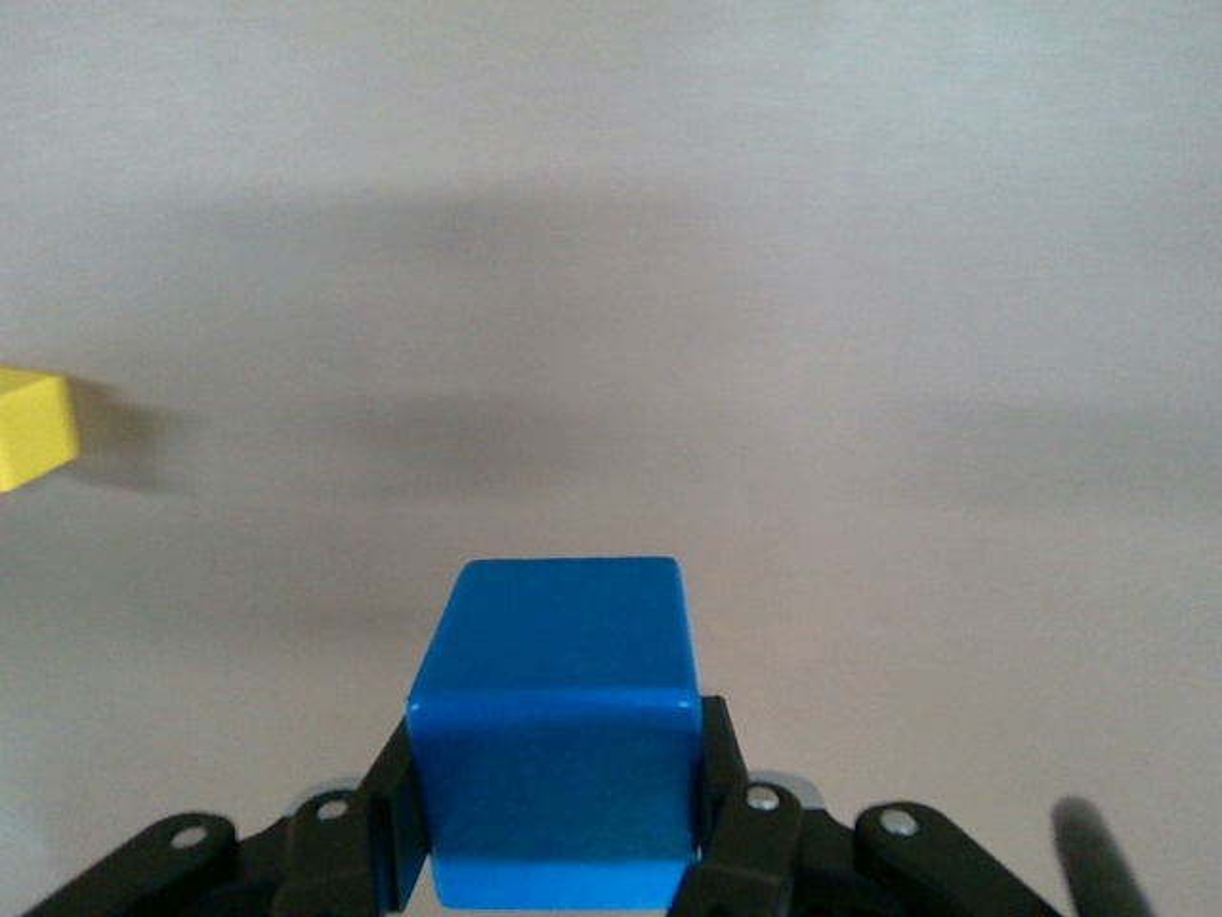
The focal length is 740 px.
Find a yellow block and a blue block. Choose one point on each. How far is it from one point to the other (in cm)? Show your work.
Yellow block: pixel (35, 409), depth: about 38.5 cm
Blue block: pixel (554, 705), depth: about 12.5 cm
Difference across the image: about 30.3 cm
Depth difference = 38.5 - 12.5 = 26.0 cm
Distance = sqrt(difference across the image^2 + depth difference^2) = sqrt(30.3^2 + 26.0^2) = 39.9 cm
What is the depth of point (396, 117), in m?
0.332
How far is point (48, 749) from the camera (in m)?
0.513
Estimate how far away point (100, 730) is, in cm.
50.2
